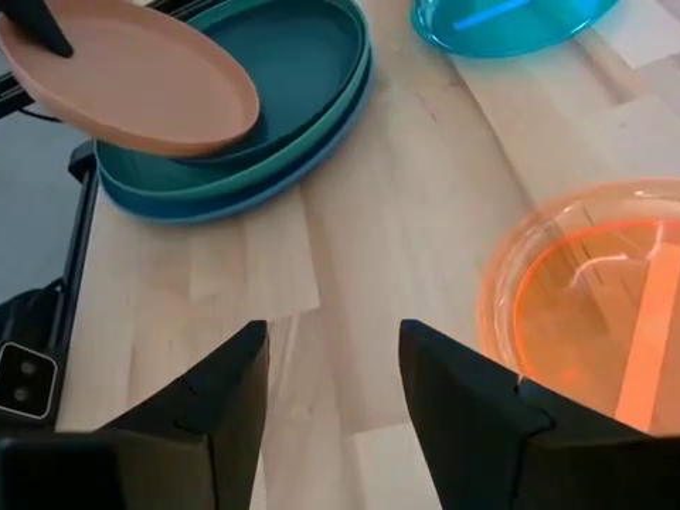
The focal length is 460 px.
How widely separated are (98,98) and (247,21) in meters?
0.213

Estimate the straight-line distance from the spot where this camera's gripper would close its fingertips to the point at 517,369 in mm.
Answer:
153

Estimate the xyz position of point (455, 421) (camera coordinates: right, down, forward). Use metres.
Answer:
(0.020, 0.029, 0.080)

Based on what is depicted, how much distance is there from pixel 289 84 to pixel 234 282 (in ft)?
0.616

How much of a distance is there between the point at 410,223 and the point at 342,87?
0.368 feet

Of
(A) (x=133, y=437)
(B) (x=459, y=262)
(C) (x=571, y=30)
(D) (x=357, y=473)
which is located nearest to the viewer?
(A) (x=133, y=437)

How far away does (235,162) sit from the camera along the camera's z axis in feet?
1.106

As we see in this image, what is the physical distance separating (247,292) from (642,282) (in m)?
0.220

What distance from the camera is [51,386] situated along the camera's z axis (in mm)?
292

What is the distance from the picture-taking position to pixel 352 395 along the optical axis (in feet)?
0.804

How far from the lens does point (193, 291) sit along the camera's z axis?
0.315 meters

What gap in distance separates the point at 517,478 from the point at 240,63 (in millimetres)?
439

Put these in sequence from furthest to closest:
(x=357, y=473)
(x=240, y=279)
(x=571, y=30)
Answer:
(x=571, y=30)
(x=240, y=279)
(x=357, y=473)

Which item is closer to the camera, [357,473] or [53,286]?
[357,473]

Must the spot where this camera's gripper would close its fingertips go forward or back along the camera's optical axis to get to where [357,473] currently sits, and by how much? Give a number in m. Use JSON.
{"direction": "forward", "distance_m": 0.113}

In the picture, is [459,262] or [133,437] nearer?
[133,437]

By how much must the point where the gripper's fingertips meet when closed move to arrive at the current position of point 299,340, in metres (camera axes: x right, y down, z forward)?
(-0.025, 0.031, 0.162)

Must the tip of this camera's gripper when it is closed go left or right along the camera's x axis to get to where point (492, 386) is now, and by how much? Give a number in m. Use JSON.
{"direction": "right", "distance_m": 0.024}

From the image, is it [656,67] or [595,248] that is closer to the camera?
[595,248]

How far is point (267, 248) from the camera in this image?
1.042 feet

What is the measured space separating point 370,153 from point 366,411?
18.6cm

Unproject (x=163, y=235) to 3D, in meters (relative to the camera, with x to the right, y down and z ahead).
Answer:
(-0.141, -0.015, 0.354)

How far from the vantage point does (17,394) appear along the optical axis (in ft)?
0.880

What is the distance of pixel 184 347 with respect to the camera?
0.290 meters

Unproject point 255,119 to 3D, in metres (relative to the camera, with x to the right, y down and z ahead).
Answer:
(-0.069, -0.109, 0.367)

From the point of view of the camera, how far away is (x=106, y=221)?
384 millimetres

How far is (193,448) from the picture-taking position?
50mm
